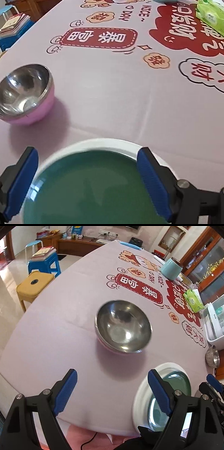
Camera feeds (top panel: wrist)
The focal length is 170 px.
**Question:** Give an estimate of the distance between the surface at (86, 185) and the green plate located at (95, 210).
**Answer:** 0.034 meters.

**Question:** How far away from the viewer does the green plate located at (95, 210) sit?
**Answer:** 0.177 meters.

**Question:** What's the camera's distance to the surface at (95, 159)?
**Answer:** 0.204 meters.

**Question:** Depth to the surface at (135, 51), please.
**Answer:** 0.367 meters.

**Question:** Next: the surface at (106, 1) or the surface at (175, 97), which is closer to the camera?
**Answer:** The surface at (175, 97).

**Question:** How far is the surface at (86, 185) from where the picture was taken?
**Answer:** 0.192 meters.

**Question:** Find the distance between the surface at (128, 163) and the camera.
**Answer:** 0.196 meters.

